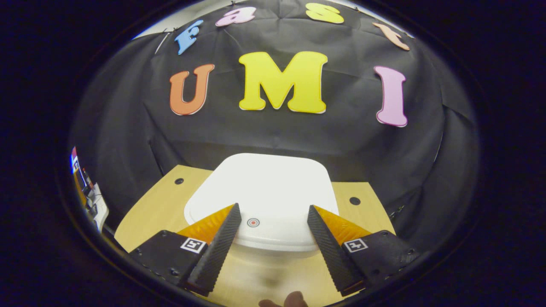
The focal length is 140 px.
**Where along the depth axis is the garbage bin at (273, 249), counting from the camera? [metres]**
0.106 meters.

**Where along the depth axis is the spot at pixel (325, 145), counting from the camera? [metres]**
0.513 meters.

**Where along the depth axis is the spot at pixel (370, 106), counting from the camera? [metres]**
0.391 meters.

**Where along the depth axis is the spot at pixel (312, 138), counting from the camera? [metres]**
0.512 meters.

